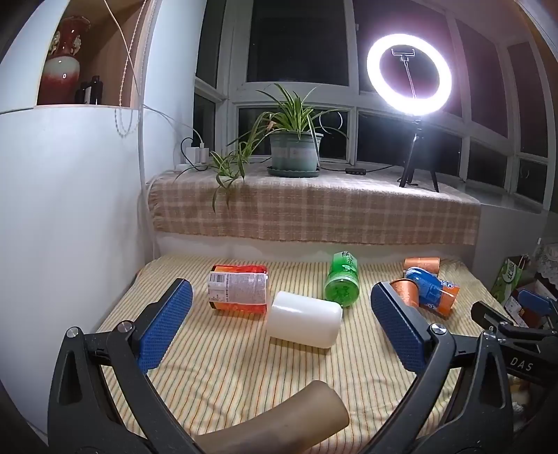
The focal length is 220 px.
Guess how far pixel (314, 168) is from the lens. Measure in cm.
Answer:
Approx. 56.2 centimeters
Pixel (216, 155) vs the white cup @ (304, 318): how much deeper into the scene is the first (cm)?
Answer:
Approx. 18.5 centimeters
I'm wondering how far pixel (120, 149) is from the white cup @ (304, 318). Measure in cm.
Answer:
Approx. 50.6 centimeters
distance from camera to pixel (180, 288) (cm)?
Answer:
Approx. 9.1 centimeters
Please give distance of pixel (331, 180) from pixel (180, 288). Measure in cm.
Answer:
Approx. 47.5 centimeters
